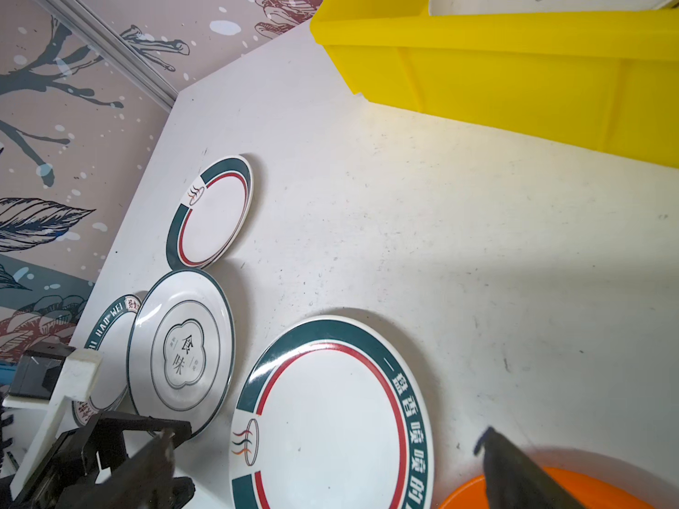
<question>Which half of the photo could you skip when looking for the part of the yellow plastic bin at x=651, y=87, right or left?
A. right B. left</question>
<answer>B.</answer>
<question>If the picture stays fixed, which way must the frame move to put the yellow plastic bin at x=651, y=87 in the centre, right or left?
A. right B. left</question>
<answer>A.</answer>
